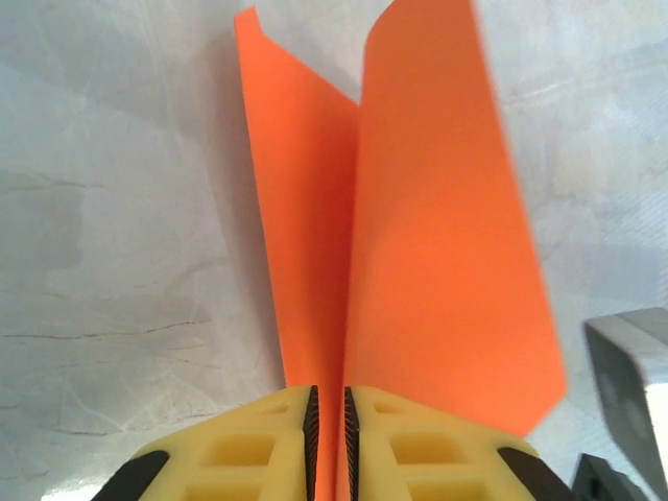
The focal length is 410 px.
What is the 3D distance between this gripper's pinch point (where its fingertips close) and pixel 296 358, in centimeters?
3.5

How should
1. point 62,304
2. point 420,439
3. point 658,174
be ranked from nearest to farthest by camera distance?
point 420,439 → point 62,304 → point 658,174

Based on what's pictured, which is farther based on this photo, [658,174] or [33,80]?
[658,174]

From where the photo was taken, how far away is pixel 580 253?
0.257m

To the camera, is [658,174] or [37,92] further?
[658,174]

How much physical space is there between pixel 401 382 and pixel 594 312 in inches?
9.15

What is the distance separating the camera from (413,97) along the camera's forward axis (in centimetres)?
10.6

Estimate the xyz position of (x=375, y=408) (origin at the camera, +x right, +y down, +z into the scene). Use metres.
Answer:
(0.009, 0.029, 0.077)

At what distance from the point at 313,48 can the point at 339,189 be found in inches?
1.76

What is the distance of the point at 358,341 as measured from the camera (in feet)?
0.362

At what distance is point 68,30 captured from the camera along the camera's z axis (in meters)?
0.089

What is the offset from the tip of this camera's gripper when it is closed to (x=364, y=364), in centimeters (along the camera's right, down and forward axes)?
(0.9, -0.5, 1.7)

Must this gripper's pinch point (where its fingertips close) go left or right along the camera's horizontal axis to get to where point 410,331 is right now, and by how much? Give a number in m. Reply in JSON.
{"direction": "right", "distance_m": 0.021}

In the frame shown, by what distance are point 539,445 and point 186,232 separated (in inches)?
9.34

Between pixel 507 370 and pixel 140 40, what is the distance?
0.125 m

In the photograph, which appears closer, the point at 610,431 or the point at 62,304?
the point at 62,304

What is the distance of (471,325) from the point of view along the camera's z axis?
10.8 centimetres

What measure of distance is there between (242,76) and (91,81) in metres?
0.038

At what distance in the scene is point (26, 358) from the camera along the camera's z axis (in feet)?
0.287

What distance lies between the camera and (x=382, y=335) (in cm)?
10.9

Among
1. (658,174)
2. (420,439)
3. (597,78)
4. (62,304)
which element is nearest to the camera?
(420,439)

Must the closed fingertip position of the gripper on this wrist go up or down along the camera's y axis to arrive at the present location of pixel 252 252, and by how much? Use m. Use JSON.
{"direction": "up", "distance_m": 0.035}

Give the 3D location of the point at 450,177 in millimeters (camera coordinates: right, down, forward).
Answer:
(32, -19, 106)

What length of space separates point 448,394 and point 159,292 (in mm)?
81

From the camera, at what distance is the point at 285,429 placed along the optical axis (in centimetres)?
6.9

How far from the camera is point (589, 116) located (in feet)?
0.835

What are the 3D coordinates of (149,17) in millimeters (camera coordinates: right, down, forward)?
(-43, -57, 98)
